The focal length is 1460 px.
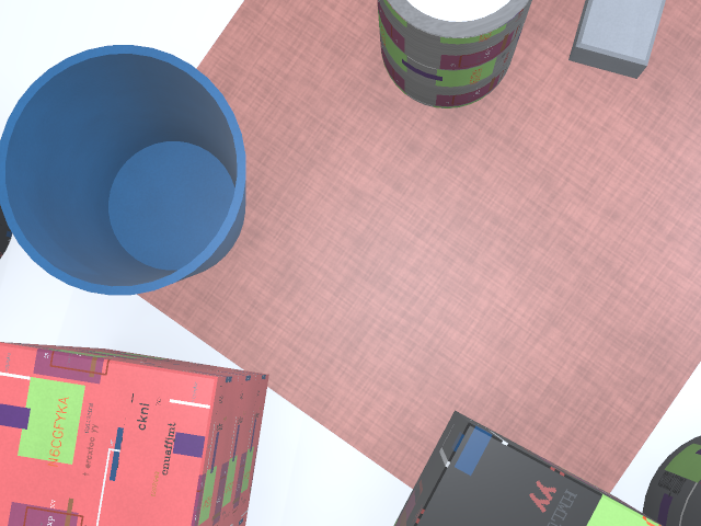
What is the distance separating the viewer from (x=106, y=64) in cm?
48.9

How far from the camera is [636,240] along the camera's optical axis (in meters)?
0.581

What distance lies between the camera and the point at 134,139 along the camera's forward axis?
0.573 metres

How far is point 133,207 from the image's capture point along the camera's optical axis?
0.586m

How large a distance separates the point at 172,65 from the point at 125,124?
0.079 m

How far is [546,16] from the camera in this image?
58.9 centimetres

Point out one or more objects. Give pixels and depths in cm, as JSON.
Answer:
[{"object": "cup", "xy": [123, 171], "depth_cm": 58.7}]

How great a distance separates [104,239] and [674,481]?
9.17 inches

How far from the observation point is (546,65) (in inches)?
23.14

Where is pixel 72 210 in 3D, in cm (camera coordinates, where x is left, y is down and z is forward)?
(10.3, -1.9, 54.2)

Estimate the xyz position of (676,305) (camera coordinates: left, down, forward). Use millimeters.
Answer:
(-128, 17, 579)

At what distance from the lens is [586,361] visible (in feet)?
1.898

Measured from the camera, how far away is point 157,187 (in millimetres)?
586

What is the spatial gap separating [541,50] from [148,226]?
0.567ft

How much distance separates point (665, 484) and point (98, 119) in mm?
248
